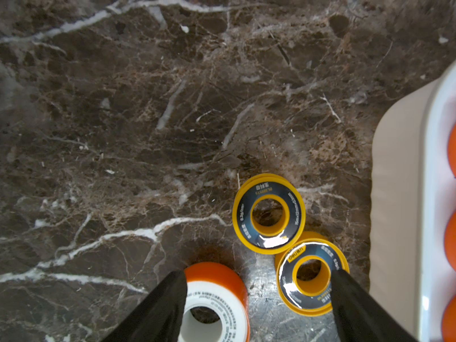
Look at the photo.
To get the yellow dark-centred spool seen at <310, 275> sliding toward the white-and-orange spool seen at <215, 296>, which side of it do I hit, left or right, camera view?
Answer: right
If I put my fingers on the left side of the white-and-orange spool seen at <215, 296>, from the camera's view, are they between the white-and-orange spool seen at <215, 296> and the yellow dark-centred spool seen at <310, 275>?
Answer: no
